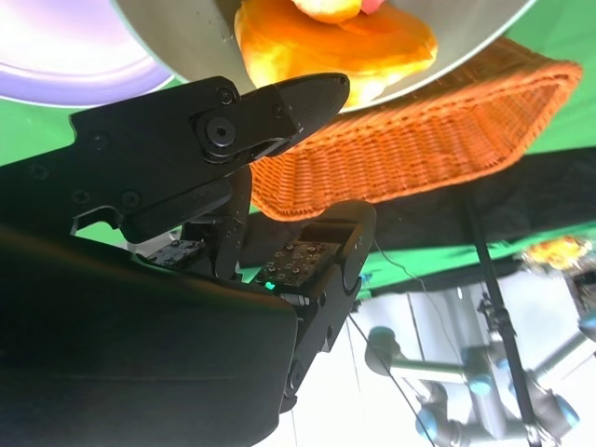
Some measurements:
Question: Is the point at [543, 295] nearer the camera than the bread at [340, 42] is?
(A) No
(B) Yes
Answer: (A)

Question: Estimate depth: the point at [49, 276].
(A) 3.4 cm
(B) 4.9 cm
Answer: (B)

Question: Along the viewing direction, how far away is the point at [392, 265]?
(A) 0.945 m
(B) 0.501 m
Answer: (A)

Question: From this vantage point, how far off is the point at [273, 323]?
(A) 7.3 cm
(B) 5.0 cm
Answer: (A)

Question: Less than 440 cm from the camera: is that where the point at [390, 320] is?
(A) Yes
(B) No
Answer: (A)

